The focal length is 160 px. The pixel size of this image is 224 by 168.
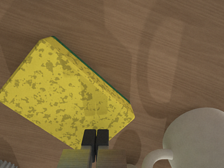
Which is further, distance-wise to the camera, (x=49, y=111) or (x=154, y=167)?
(x=154, y=167)

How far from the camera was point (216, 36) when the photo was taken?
14.5cm

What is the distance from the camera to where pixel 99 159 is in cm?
9.8

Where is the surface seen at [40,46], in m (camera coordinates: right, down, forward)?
(-0.050, -0.026, 0.111)

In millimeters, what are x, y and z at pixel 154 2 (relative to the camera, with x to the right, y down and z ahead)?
(36, -67, 131)

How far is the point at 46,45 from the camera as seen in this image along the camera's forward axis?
0.364 feet

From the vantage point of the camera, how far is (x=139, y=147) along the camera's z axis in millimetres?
188

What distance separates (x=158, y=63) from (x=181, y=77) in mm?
29

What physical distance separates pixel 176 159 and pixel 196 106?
0.060 m

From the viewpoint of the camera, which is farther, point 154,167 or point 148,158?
point 154,167

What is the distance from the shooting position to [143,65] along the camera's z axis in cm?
15.1

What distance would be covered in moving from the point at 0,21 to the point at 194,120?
19.7 centimetres

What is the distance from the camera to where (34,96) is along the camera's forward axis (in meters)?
0.125

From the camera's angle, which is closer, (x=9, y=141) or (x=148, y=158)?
(x=148, y=158)

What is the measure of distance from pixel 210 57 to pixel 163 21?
2.32 inches

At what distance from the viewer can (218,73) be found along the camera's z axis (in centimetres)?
15.9

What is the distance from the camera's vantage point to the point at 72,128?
0.138m
